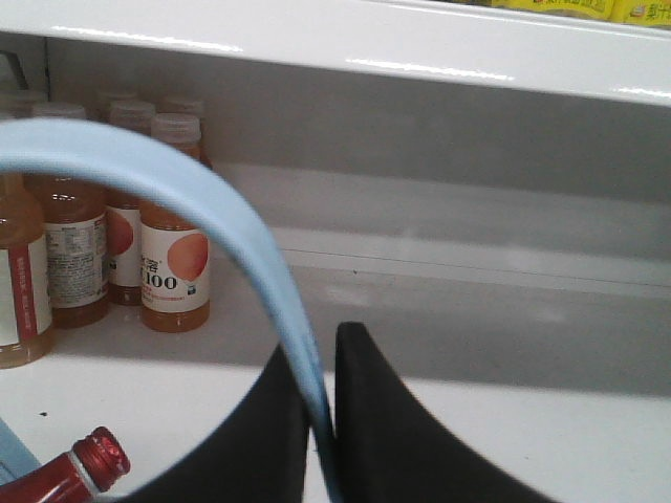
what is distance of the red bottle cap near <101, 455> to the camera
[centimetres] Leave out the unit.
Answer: 26.6
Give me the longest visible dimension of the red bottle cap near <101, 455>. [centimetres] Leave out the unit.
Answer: 2.7
